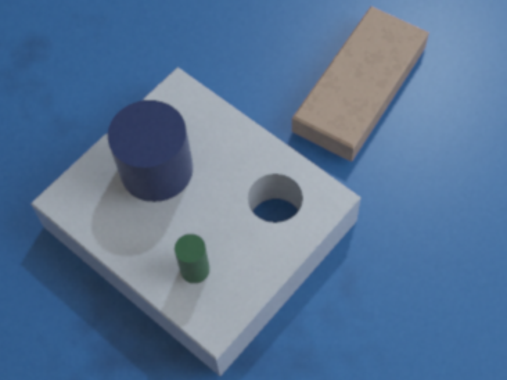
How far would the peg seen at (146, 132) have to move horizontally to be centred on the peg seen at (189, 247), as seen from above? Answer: around 1.4 inches
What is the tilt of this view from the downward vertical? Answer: around 28 deg
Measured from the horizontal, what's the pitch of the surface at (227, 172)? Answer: around 0 deg
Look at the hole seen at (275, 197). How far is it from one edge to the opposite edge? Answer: around 0.7 inches
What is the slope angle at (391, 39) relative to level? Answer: around 0 deg
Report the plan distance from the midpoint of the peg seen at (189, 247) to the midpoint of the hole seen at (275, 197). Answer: around 1.3 inches
